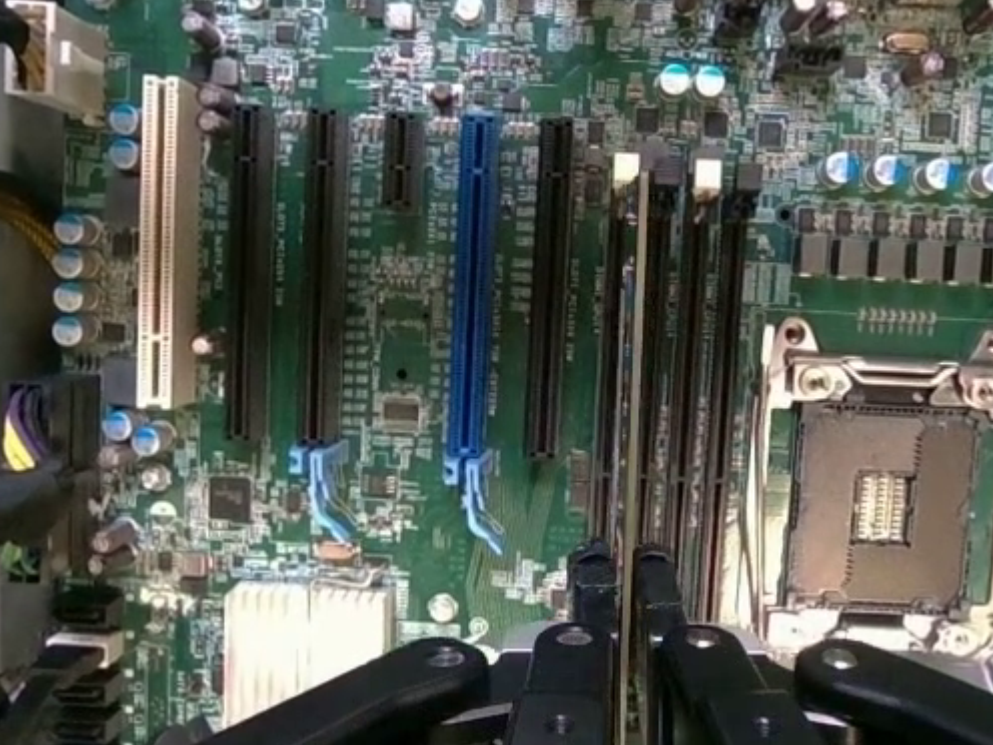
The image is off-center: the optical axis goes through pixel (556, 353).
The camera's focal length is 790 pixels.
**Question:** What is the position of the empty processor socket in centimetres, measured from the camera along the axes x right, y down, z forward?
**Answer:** 9.1, 4.1, 21.8

